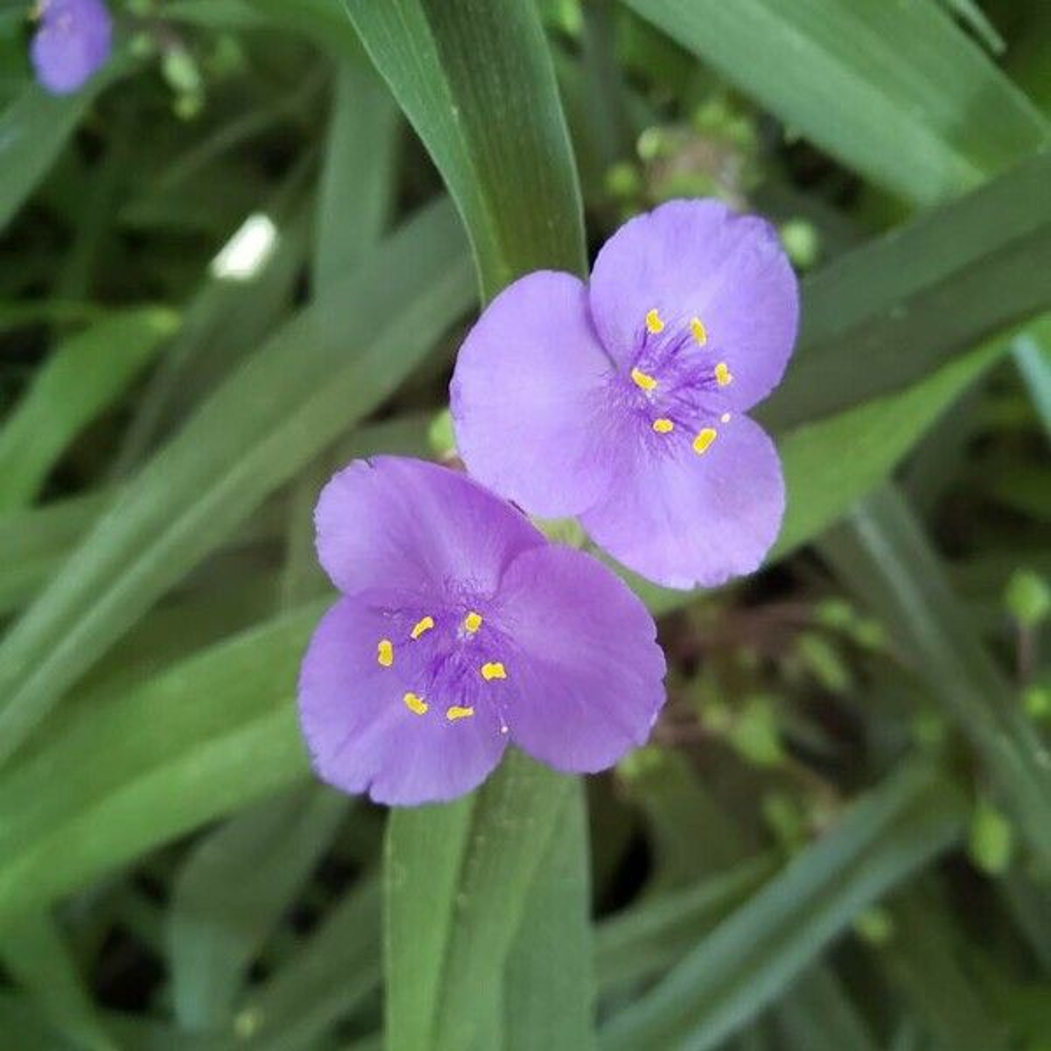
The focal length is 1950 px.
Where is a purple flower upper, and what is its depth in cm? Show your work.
Pixel: (641, 393)
Edges: (599, 543), (694, 204)
Apparent span = √((694 - 599)² + (543 - 204)²) = 352 px
Real span ≈ 3.2 cm
Distance = focal length · real span / apparent span = 1950 · 3.2 / 352 = 17.7 cm
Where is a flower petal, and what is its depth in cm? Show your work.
Pixel: (535, 396)
Edges: (529, 274), (540, 514)
Apparent span = √((540 - 529)² + (514 - 274)²) = 240 px
Real span ≈ 2.1 cm
Distance = focal length · real span / apparent span = 1950 · 2.1 / 240 = 17.1 cm
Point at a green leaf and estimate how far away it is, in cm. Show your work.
Pixel: (864, 463)
Edges: (654, 610), (1004, 344)
Apparent span = √((1004 - 654)² + (610 - 344)²) = 440 px
Real span ≈ 4.8 cm
Distance = focal length · real span / apparent span = 1950 · 4.8 / 440 = 21.3 cm
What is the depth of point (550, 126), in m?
0.181
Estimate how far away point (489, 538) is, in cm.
17.0
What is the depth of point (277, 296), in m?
0.281
